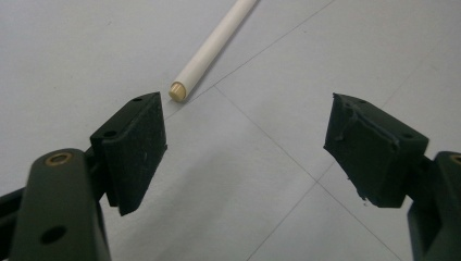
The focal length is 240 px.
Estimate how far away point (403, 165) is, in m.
0.071
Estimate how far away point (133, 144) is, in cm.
7.9
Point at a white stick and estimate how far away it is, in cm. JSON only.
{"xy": [185, 83], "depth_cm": 15.3}
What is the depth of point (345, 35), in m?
0.196
